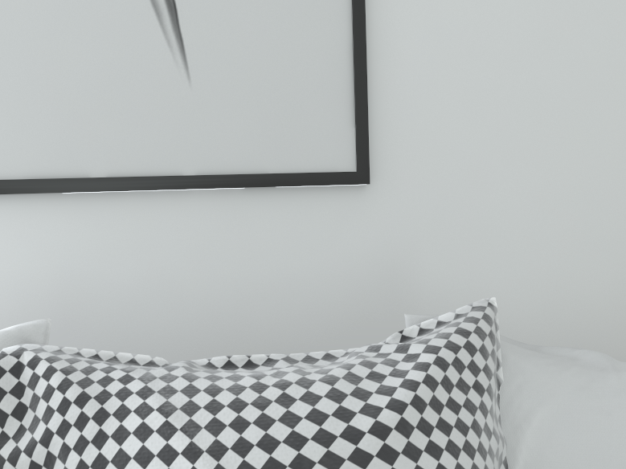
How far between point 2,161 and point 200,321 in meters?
0.35

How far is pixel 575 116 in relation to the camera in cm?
120

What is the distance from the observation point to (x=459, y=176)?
1.15m

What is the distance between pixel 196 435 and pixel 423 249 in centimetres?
63

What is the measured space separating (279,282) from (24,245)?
366 millimetres

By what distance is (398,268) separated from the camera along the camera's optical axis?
3.70 feet

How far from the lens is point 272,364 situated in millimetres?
738

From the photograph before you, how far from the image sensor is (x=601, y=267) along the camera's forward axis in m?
1.23

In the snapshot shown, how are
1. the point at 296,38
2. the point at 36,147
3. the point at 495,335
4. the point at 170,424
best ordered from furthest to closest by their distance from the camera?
the point at 296,38 → the point at 36,147 → the point at 495,335 → the point at 170,424

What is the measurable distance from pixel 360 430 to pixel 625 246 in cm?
82

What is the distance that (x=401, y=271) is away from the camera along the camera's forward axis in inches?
44.5

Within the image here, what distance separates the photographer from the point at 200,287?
105 cm

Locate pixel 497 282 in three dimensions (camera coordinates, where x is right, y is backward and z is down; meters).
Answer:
(0.30, -1.18, 0.08)

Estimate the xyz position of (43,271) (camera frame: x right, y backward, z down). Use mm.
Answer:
(-375, -988, 52)

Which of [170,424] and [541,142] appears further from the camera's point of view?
[541,142]

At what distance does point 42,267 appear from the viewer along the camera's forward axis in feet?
3.24

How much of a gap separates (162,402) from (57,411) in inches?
3.6

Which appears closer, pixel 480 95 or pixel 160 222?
pixel 160 222

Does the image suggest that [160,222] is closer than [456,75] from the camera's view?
Yes

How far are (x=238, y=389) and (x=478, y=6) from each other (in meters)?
0.79

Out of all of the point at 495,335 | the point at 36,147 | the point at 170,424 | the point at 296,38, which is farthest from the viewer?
the point at 296,38

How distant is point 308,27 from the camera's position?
41.9 inches

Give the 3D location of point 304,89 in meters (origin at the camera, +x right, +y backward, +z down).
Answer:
(-0.01, -1.07, -0.22)
